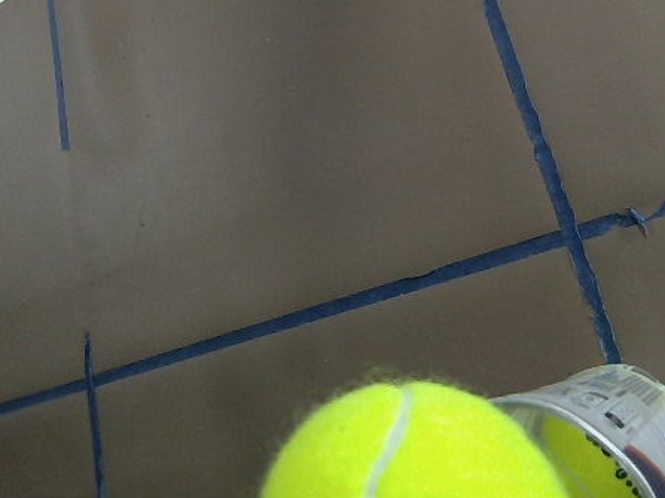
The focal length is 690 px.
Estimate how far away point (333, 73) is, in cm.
50.2
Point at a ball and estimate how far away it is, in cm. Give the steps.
Location: (408, 452)
Endpoints: (278, 454), (542, 454)
Apparent size = 542 − 278 = 264 px
Real size ≈ 5.0 cm
Depth = focal length × real size ÷ apparent size = 690 × 5.0 ÷ 264 = 13.1 cm
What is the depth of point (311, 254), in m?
0.484
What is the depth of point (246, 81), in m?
0.540
